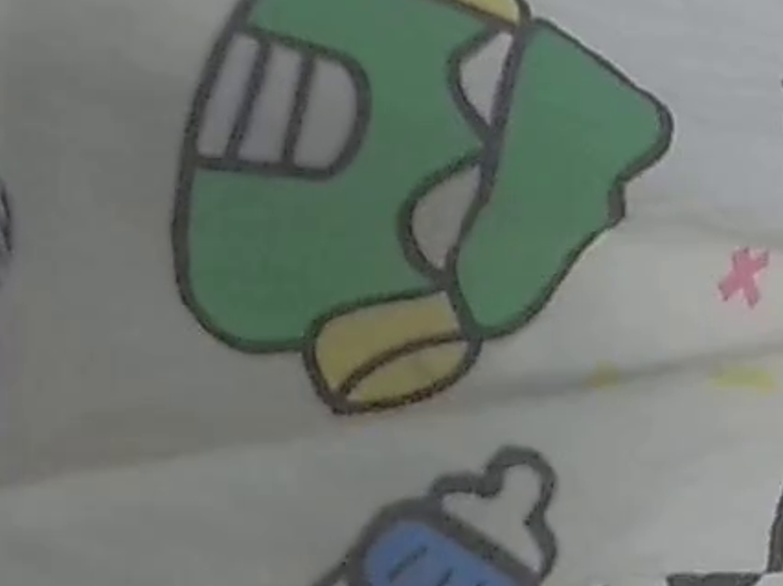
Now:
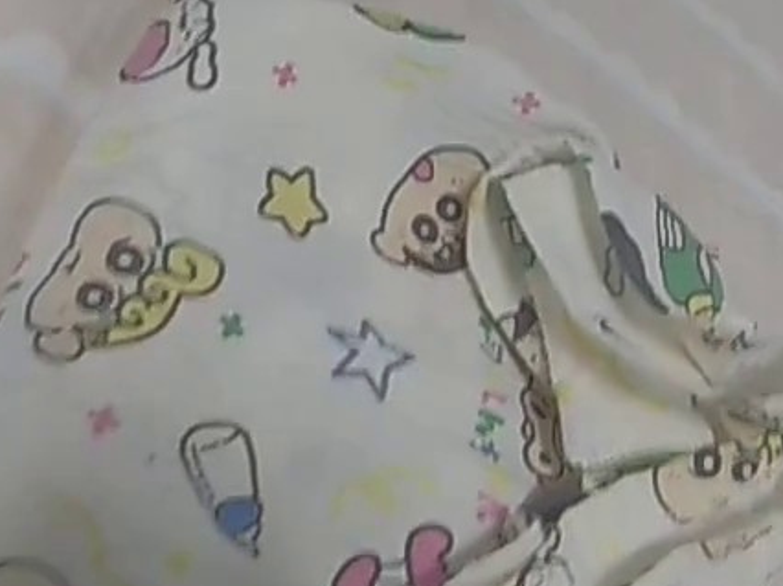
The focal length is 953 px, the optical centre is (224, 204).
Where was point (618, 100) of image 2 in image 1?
out of view
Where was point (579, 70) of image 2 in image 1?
out of view
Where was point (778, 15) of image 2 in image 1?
out of view
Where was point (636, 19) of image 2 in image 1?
out of view
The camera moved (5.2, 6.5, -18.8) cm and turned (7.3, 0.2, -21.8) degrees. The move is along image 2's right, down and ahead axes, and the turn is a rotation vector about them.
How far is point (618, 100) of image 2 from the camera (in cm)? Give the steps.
In image 1: out of view, so can't triangulate
Depth ≈ 38.8 cm
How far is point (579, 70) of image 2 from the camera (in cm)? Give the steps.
In image 1: out of view, so can't triangulate
Depth ≈ 38.4 cm
